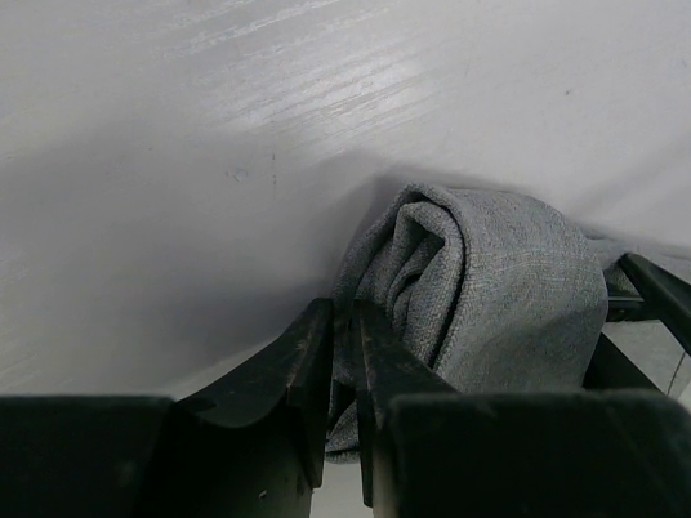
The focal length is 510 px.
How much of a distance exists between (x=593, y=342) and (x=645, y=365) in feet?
0.34

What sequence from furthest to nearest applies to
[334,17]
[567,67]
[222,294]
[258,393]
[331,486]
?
1. [331,486]
2. [567,67]
3. [222,294]
4. [334,17]
5. [258,393]

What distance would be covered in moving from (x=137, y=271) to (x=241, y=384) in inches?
1.90

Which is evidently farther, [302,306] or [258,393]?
[302,306]

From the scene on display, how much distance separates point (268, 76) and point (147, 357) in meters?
0.08

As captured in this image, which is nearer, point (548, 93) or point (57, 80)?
point (57, 80)

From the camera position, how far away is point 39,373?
120 mm

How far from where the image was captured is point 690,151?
0.22 meters

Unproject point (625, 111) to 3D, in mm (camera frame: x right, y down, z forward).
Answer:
(103, -54, 180)

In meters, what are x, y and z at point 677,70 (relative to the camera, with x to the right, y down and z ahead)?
(0.126, -0.071, 0.184)

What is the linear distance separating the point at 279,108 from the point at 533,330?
107 millimetres

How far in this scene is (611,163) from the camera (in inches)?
7.54

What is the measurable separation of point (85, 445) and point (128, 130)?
0.08 metres

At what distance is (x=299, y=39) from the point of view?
0.365ft

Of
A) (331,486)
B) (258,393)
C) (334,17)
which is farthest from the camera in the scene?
(331,486)

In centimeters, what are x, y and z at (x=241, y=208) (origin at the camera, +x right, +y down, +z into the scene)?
(-2.5, -1.3, 12.4)

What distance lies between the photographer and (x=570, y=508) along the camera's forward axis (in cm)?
2.9

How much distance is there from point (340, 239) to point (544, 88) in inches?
3.17

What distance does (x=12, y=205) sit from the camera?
0.328 ft

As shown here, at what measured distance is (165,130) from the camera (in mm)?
107

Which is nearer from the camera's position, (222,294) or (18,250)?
(18,250)

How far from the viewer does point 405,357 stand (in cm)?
9.5

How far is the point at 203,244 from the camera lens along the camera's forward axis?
124 mm
